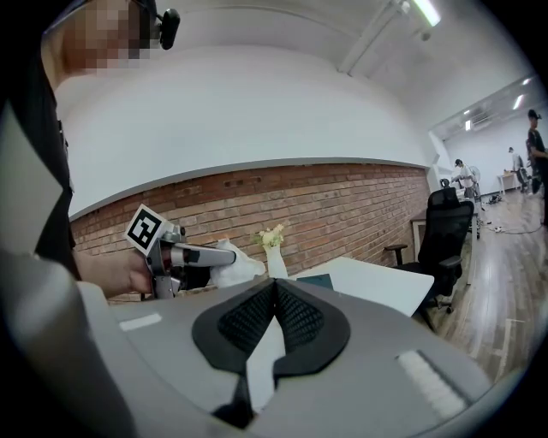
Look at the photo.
(1) Please report the distance between the lens and pixel (388,212).
Solution: approx. 1034 mm
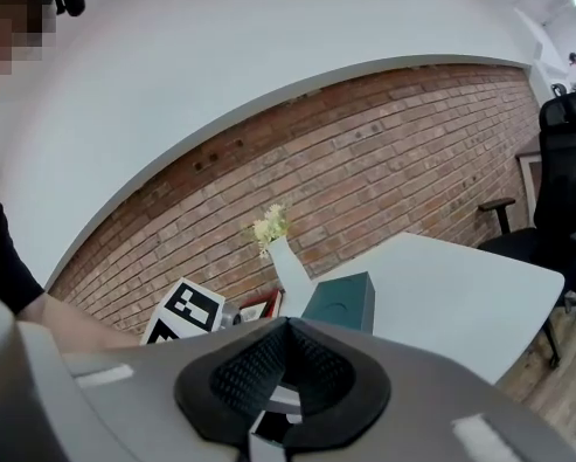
(2) Please report the distance between the lens and pixel (374,325).
Solution: approx. 341 mm
